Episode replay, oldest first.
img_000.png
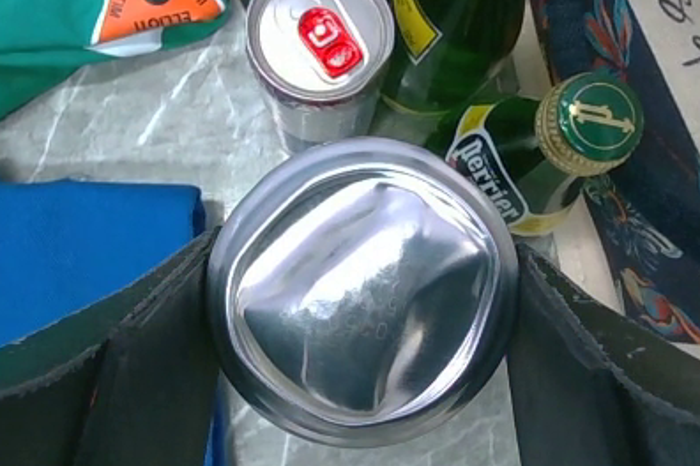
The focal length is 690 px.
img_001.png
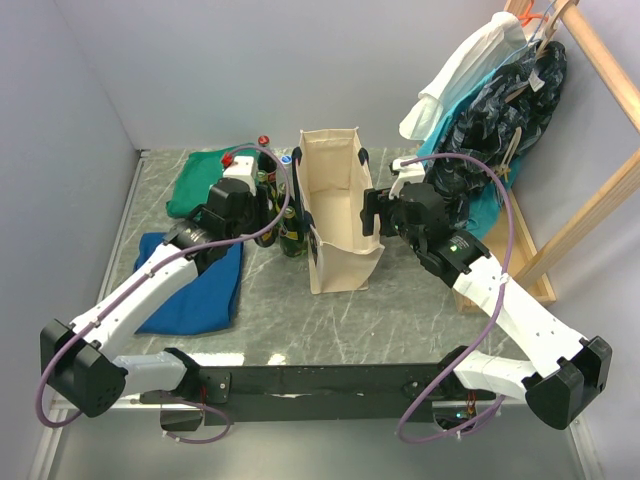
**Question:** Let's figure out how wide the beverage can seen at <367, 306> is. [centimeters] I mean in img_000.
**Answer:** Side to side, the width of the beverage can seen at <367, 306> is about 5.4 centimeters.

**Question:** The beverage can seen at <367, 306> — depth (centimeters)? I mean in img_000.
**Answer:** Looking through the camera, the beverage can seen at <367, 306> is about 11.8 centimeters away.

